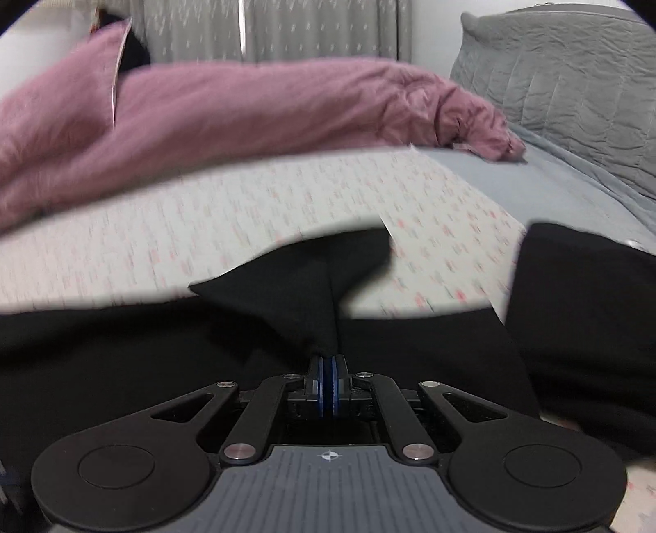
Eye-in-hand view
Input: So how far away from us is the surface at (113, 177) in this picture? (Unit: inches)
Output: I'd estimate 19.3 inches.
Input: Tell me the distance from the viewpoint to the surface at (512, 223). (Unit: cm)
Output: 36.8 centimetres, roughly.
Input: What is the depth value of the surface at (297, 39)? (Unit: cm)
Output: That's 159.3 centimetres.
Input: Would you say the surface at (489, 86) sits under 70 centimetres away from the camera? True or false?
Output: false
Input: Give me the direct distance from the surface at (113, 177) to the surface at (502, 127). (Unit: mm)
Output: Approximately 918 millimetres.
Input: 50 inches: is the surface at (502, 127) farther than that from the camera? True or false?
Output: false
